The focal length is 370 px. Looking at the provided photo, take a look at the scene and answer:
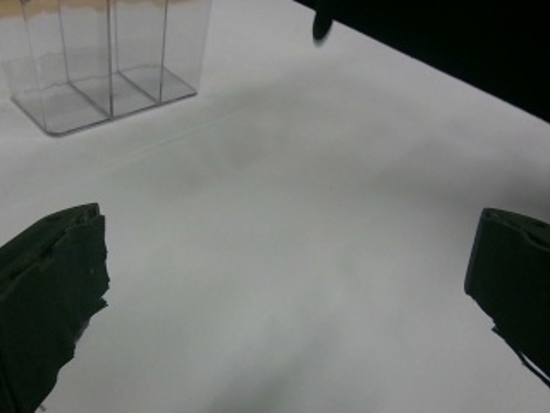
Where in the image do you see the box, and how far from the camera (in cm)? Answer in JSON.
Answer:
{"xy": [100, 69], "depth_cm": 22.4}

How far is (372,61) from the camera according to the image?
1.537 feet

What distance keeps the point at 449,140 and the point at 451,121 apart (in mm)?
43

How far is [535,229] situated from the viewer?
78 millimetres

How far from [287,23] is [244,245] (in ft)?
1.299

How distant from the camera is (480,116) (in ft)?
1.409

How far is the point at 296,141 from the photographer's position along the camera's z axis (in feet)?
0.970

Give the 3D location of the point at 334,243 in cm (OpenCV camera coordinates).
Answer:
(3.5, 2.2, 22.7)

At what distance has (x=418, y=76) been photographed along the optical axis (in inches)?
18.62

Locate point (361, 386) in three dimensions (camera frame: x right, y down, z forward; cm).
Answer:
(3.8, 8.0, 16.8)

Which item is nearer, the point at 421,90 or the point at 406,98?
the point at 406,98

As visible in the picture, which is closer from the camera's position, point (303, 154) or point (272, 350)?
point (272, 350)

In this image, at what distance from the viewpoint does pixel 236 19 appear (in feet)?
1.505

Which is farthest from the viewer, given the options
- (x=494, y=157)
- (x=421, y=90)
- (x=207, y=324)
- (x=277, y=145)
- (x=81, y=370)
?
(x=421, y=90)

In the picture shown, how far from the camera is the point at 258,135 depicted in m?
0.288

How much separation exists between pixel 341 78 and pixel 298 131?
13.7 centimetres

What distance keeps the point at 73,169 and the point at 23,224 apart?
0.047 metres

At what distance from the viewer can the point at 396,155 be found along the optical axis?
32.1cm
